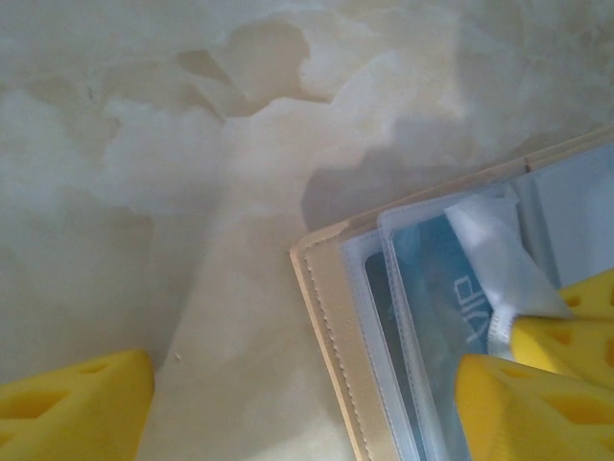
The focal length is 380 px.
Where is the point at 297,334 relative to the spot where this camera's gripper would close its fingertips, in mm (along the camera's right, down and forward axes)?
(-2, -4, 18)

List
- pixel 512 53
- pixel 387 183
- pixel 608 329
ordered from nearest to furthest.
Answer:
pixel 608 329 < pixel 387 183 < pixel 512 53

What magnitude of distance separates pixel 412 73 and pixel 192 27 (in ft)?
0.24

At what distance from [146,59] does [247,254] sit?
0.193ft

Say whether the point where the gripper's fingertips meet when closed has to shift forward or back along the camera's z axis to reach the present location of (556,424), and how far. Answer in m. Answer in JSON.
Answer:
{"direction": "back", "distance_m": 0.034}

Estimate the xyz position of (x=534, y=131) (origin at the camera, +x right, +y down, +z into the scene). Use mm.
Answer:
(95, -41, 151)

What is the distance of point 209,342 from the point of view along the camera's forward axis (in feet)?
0.34

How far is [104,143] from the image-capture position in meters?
0.10

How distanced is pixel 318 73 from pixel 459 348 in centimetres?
9.6

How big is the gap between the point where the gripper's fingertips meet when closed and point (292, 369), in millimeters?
18

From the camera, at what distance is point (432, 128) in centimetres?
13.2

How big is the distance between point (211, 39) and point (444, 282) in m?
0.10

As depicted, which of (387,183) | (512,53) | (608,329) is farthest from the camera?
(512,53)

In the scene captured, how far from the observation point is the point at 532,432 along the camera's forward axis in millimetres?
65

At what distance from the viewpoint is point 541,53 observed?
0.15 m

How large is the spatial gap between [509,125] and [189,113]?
12.1 centimetres

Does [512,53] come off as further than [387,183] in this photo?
Yes

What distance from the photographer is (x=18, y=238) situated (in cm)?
8.8

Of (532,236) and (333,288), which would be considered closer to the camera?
(333,288)

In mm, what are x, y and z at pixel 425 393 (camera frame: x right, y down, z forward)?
(38, 49, 114)

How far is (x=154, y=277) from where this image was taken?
0.10 metres

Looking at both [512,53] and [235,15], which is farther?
[512,53]

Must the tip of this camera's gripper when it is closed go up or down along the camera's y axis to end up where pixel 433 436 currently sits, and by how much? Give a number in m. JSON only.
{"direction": "down", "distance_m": 0.028}

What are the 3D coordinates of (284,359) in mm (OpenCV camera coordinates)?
(-5, 37, 110)

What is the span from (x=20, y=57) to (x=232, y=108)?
0.05m

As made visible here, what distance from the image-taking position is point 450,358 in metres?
0.12

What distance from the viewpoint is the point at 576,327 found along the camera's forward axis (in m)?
0.10
